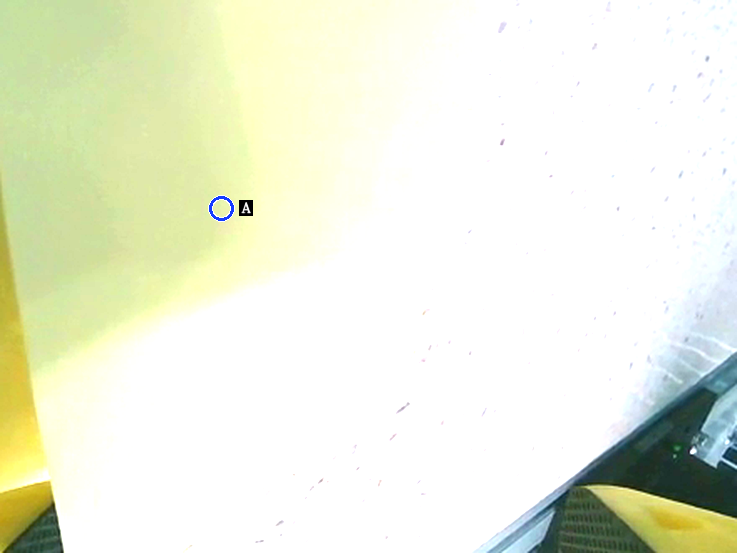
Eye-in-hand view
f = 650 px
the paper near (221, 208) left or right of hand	Left.
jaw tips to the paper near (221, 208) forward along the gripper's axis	3 centimeters.
